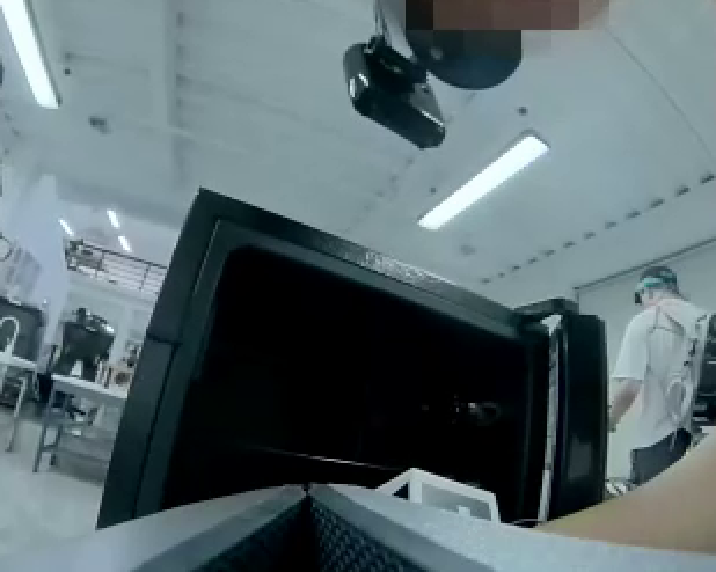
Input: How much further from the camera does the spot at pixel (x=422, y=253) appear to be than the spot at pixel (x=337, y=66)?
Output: by 2.24 metres
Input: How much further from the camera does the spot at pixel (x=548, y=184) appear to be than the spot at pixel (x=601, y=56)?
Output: by 1.14 metres
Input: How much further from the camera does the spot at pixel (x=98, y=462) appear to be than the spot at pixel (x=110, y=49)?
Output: by 0.48 metres
